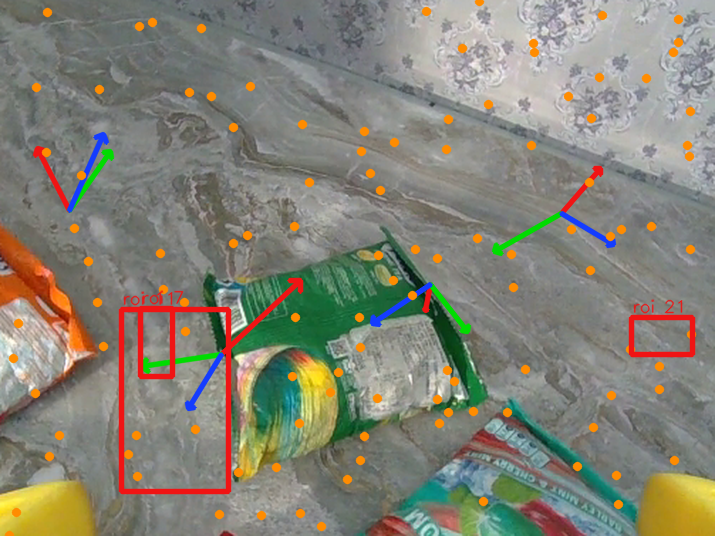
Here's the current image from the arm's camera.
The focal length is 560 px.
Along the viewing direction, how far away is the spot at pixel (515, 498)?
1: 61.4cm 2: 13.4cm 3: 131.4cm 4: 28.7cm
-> 4
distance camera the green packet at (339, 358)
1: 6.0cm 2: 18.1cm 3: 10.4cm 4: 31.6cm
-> 4
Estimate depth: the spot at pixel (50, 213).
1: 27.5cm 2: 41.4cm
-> 2
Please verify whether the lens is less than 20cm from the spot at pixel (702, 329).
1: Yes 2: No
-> 2
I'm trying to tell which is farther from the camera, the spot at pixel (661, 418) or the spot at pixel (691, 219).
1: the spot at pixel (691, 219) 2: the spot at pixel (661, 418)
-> 1
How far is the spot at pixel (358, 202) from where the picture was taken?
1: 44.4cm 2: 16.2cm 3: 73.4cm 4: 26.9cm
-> 1
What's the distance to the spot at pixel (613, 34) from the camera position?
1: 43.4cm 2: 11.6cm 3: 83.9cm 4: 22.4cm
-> 1
